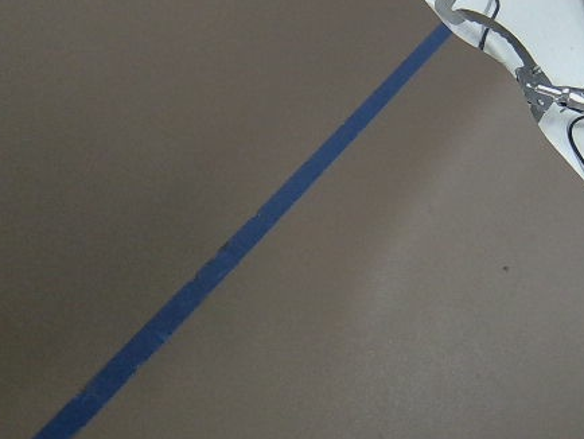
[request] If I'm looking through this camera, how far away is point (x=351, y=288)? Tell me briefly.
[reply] The camera sees point (x=351, y=288) at a depth of 29.9 centimeters.
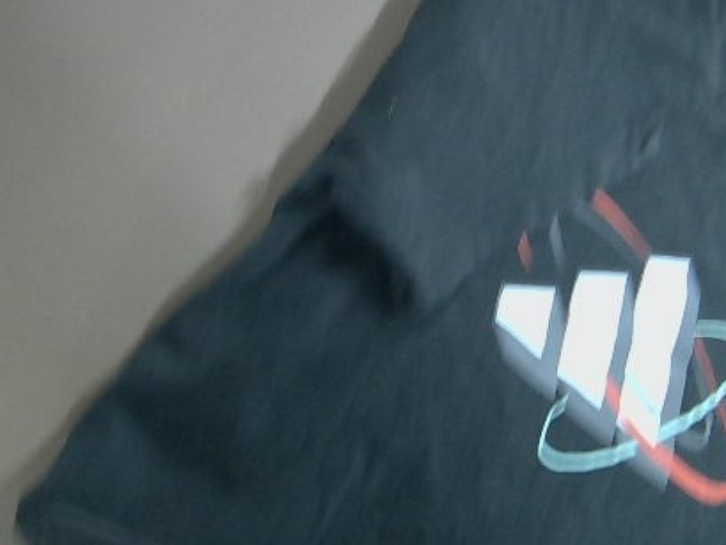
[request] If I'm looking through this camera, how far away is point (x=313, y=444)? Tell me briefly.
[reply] The camera sees point (x=313, y=444) at a depth of 35.6 centimeters.
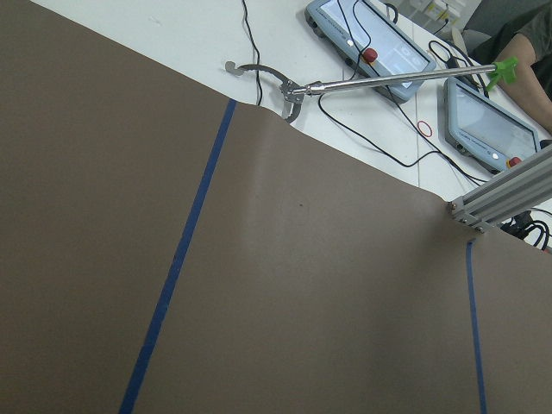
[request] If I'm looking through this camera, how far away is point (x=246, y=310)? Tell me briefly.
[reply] The camera sees point (x=246, y=310) at a depth of 40.0 centimeters.
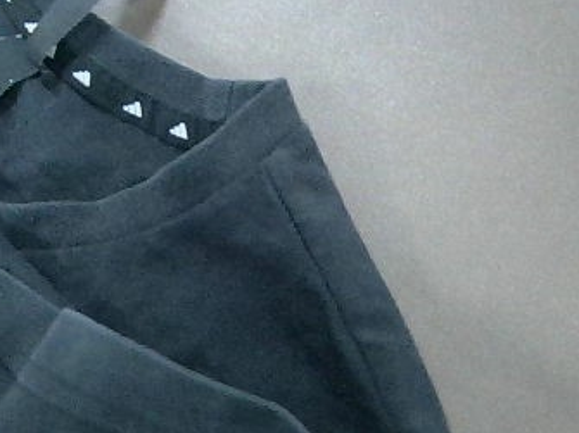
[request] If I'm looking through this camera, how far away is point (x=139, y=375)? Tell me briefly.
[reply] The camera sees point (x=139, y=375) at a depth of 19.0 centimeters.
